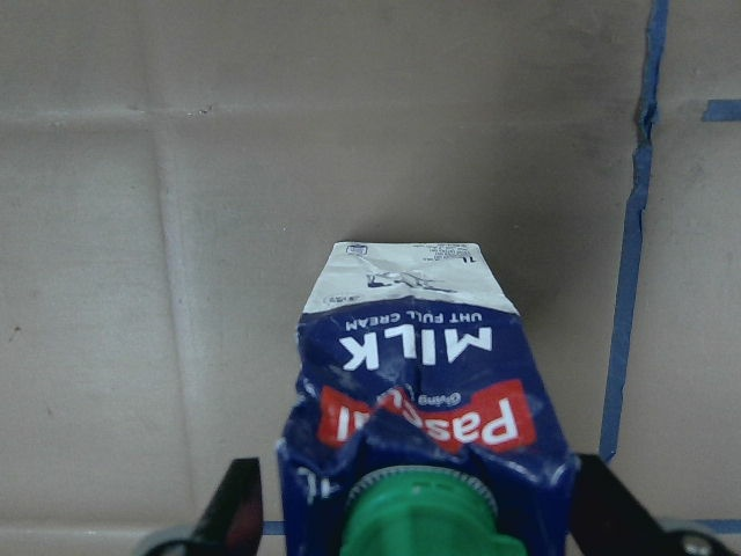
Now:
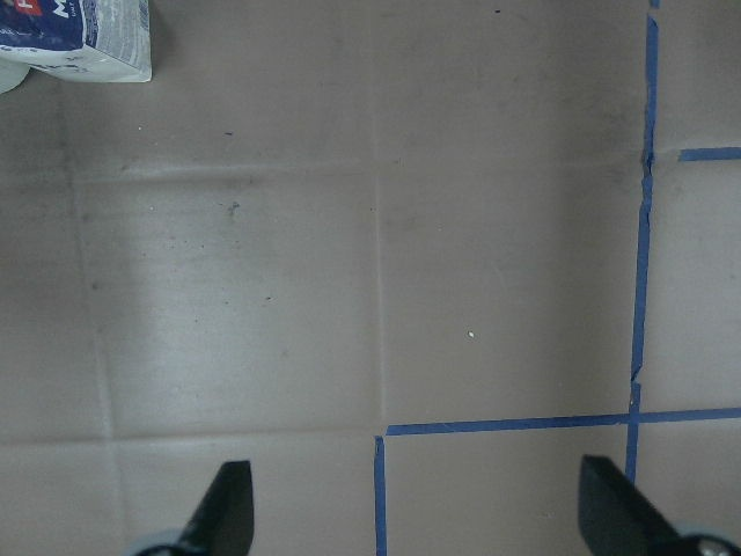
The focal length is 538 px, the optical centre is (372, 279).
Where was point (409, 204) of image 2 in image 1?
[230, 184]
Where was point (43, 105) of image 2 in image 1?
out of view
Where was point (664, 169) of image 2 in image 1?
[673, 135]
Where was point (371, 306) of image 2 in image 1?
[178, 347]
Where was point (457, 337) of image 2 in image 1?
hidden
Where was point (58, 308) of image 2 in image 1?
out of view
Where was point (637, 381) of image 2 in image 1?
hidden
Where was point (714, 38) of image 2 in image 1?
out of view
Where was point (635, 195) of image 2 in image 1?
[620, 179]
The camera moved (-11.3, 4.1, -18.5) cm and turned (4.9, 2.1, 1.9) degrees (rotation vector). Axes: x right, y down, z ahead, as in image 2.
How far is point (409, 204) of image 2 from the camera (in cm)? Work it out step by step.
In image 1: (230, 184)
Lens distortion: small
With the camera's turn undone = (230, 184) rotated by (-4.9, -2.1, -1.9) degrees = (208, 235)
Parallax in x = 208 − 409 = -201 px
Pixels from centre = 208 − 372 = -164 px
Depth = (focal length × move right − pixels from centre × move ahead) / parallax = (538 × (-11.3) − (-164) × (-18.5)) / (-201) = (-6079.4 − 3034) / (-201) = -9113.4 / (-201) = 45.3 cm
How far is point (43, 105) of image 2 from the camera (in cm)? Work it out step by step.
In image 1: out of view, so can't triangulate
Depth ≈ 43.0 cm
